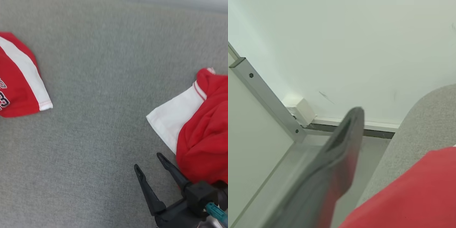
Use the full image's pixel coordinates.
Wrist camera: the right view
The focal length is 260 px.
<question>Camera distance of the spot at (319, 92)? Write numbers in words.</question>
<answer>Eighty-three centimetres.</answer>
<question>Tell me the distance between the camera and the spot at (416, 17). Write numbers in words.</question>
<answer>Forty-nine centimetres.</answer>
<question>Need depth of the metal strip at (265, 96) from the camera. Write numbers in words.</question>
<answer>Eighty-three centimetres.</answer>
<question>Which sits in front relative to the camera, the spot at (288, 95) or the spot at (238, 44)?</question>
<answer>The spot at (238, 44).</answer>
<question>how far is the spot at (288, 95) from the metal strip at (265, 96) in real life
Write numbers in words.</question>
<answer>Eight centimetres.</answer>
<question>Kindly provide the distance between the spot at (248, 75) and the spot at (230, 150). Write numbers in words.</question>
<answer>Twenty centimetres.</answer>
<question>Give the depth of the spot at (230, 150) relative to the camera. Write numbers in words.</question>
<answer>Seventy-nine centimetres.</answer>
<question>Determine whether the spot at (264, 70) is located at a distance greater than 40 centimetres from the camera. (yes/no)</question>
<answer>Yes.</answer>
